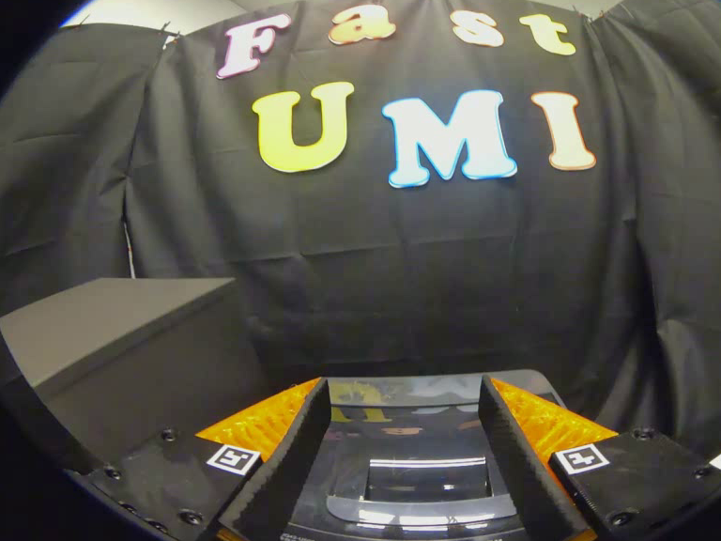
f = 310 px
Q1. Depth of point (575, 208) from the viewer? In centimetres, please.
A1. Approximately 70.5 centimetres

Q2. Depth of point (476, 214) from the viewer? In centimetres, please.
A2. Approximately 77.2 centimetres

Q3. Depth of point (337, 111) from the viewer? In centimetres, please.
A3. Approximately 80.5 centimetres

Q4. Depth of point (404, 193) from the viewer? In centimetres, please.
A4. Approximately 80.9 centimetres

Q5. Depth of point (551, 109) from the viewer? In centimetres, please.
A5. Approximately 66.0 centimetres

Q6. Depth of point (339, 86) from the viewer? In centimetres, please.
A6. Approximately 78.8 centimetres

